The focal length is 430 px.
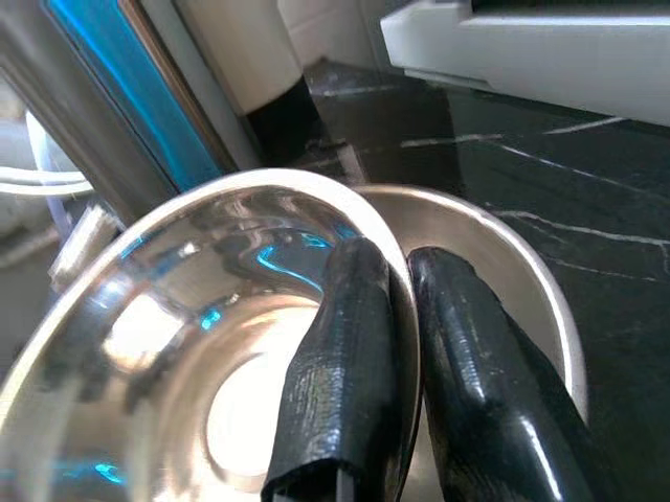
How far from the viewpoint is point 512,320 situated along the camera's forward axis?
66mm

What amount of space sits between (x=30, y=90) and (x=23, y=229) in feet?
0.780

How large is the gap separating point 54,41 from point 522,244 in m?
0.242

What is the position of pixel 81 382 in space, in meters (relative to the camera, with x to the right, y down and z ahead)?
(-0.085, 0.046, 0.140)

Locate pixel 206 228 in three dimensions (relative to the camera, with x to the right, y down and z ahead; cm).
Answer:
(-4.5, -0.6, 14.7)

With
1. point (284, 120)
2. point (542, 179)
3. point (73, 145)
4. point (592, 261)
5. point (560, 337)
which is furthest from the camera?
point (284, 120)

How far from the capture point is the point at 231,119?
0.285 metres

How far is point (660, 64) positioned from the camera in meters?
0.218

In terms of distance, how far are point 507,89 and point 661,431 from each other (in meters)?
0.267

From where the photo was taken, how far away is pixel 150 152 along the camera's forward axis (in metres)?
0.256

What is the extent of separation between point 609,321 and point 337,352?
0.403 ft

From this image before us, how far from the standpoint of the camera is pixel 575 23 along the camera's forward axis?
0.806 ft

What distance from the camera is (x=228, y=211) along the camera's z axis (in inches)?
5.54

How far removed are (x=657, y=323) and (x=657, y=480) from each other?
5.0 centimetres

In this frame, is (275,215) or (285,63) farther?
(285,63)

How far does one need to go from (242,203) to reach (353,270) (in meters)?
0.070

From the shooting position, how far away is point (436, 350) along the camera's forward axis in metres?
0.067

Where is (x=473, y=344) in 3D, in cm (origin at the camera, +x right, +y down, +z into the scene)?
(2.1, 1.5, 6.3)

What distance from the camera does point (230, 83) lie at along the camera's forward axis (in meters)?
0.324

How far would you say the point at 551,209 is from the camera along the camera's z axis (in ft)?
0.620

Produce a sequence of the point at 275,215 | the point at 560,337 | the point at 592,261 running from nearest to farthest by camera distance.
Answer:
the point at 560,337 → the point at 275,215 → the point at 592,261

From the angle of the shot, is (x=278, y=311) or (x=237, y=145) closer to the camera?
(x=278, y=311)

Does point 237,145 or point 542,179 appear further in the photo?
point 237,145
